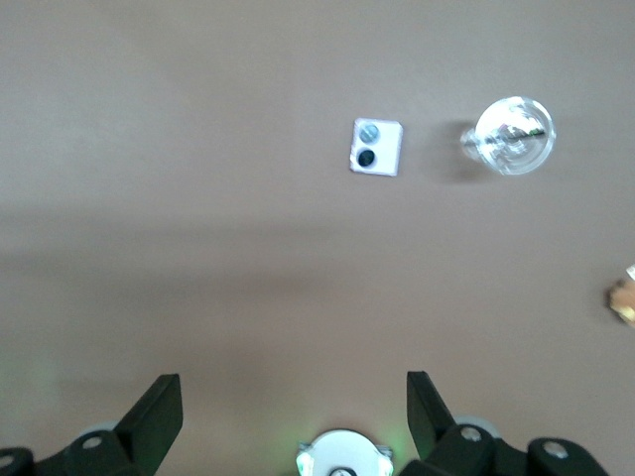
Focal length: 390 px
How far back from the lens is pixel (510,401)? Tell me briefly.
Approximately 716mm.

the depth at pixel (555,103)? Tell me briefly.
Roughly 607mm from the viewpoint.

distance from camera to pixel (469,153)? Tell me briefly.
I'd estimate 635mm.

